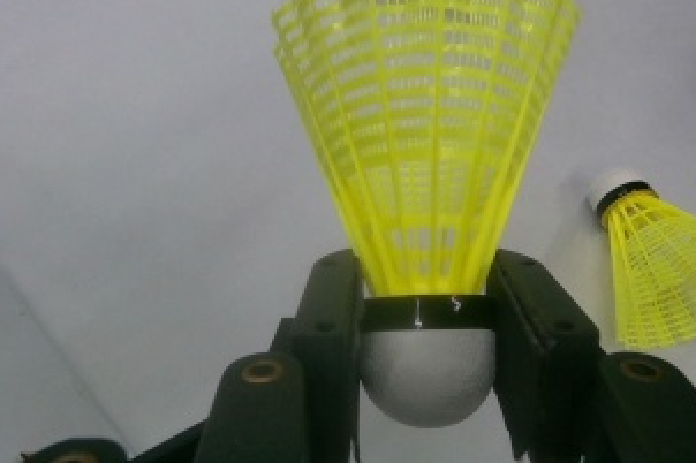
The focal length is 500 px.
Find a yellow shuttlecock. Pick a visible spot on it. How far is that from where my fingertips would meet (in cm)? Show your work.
Where the fingertips would meet: at (422, 289), depth ≈ 11.2 cm
Yellow shuttlecock: at (669, 305), depth ≈ 22.3 cm
Ahead = object depth - fingertip depth = 22.3 - 11.2 = 11.1 cm
Right of the fingertips ≈ 12.2 cm
Down from the fingertips ≈ 1.4 cm
Distance = √(ahead² + right² + down²) = √(11.1² + 12.2² + 1.4²) = 16.6 cm
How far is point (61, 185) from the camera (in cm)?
21.4
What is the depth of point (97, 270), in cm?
20.1
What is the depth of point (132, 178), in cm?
22.0
